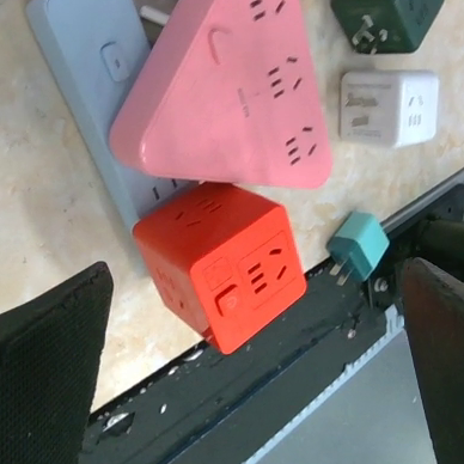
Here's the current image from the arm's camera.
To line the teal plug up horizontally with the grey strip at (91, 61) in the image, which way should it slide, right or left? left
If the image were wrongly displayed as its mirror image, which way would one look from the pink strip at (229, 73) to find the teal plug, left or right? left
Sweeping your eyes right to left across the picture, which one do you see second, the red cube at (223, 258) or the grey strip at (91, 61)? the grey strip
If a caption for this image read 'the white cube at (390, 107) is on the left, the pink strip at (229, 73) is on the right', would the caption contain an error? yes
If this photo were converted to a disparity image with closer points shown lighter, which would be lighter, the teal plug or the red cube at (223, 258)? the red cube
If they were matching objects, which would take up fewer pixels in this wrist-camera shot, the grey strip at (91, 61) or the teal plug? the teal plug
